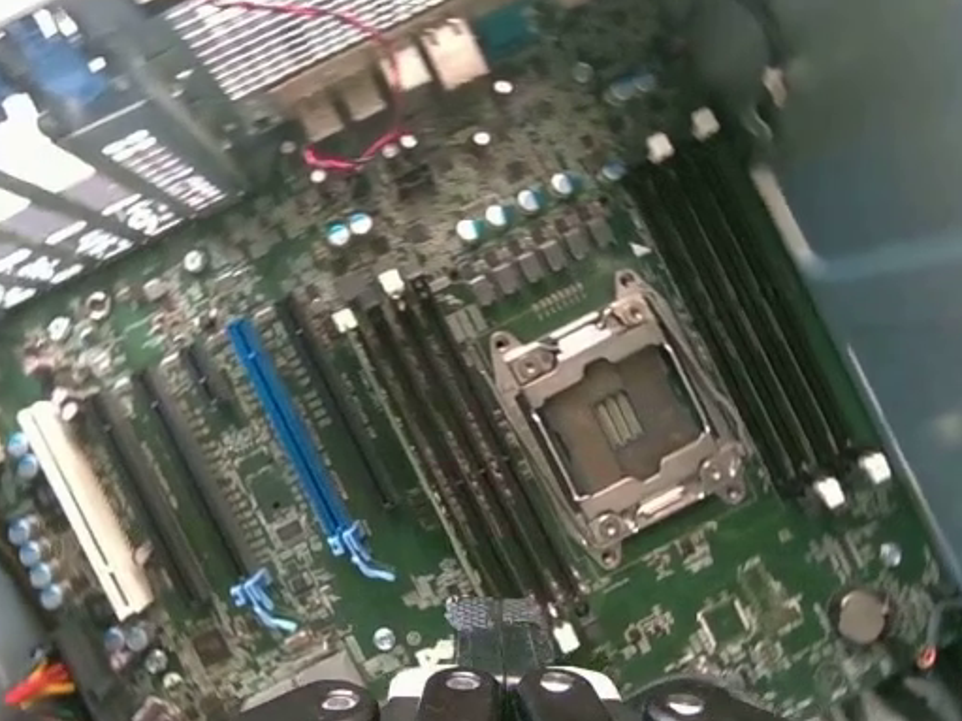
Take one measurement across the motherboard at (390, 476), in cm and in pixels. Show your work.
True span ≈ 31.9 cm
Edges: (61, 627), (802, 288)
Span in pixels = √((802 - 61)² + (627 - 288)²) = 815 px
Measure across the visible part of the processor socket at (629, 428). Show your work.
True span ≈ 8.5 cm
Edges: (573, 322), (674, 513)
Span in pixels = √((674 - 573)² + (513 - 322)²) = 216 px
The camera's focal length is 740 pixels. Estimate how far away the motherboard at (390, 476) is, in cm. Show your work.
Depth = focal length · true span / span in pixels = 740 · 31.9 / 815 = 29.0 cm
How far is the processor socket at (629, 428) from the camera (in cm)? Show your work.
Depth = focal length · true span / span in pixels = 740 · 8.5 / 216 = 29.1 cm
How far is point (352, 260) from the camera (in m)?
0.296
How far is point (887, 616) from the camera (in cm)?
29.6
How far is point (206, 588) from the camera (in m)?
0.285
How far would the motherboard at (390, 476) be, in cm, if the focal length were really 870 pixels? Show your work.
Depth = focal length · true span / span in pixels = 870 · 31.9 / 815 = 34.1 cm
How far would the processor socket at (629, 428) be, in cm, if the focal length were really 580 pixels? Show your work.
Depth = focal length · true span / span in pixels = 580 · 8.5 / 216 = 22.8 cm
